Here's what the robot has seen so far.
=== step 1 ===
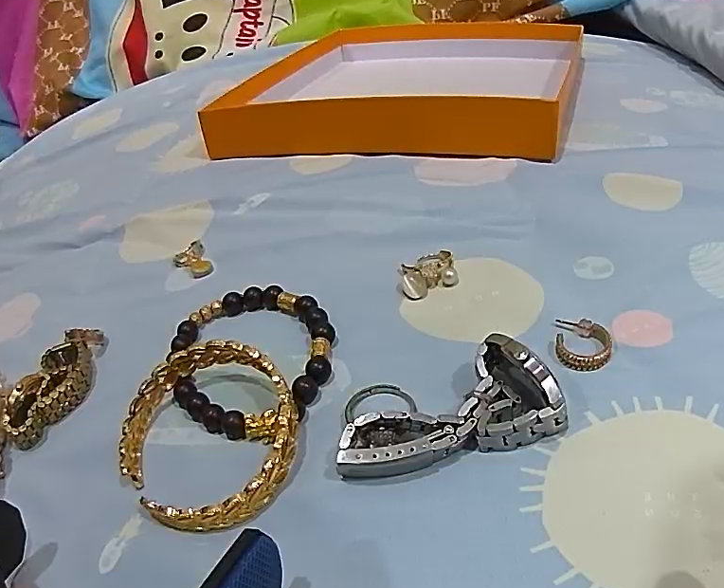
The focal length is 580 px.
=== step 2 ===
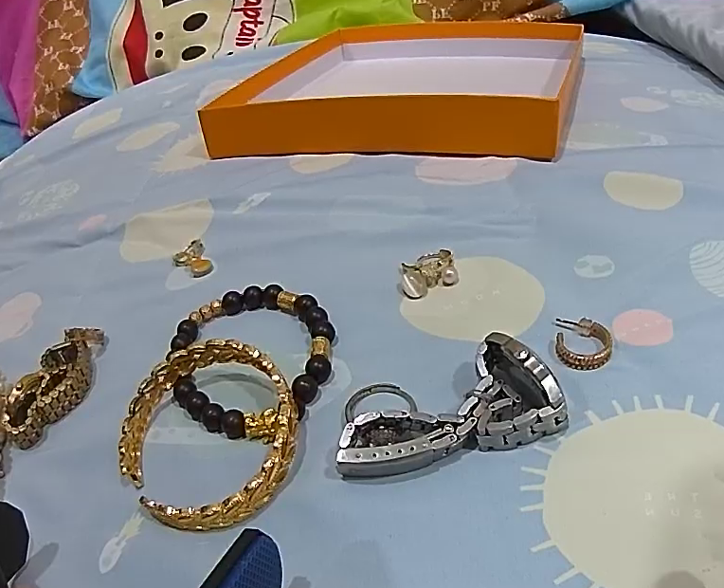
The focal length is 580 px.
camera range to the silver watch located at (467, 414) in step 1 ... 149 mm
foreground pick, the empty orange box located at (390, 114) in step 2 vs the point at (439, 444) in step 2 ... the point at (439, 444) in step 2
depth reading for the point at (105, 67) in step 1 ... 598 mm
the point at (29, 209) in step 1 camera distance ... 371 mm
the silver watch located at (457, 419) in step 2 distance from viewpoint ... 148 mm
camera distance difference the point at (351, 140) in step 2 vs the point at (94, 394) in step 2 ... 111 mm
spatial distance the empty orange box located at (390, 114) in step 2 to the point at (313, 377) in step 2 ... 166 mm
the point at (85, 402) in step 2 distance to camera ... 196 mm
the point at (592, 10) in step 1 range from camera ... 518 mm
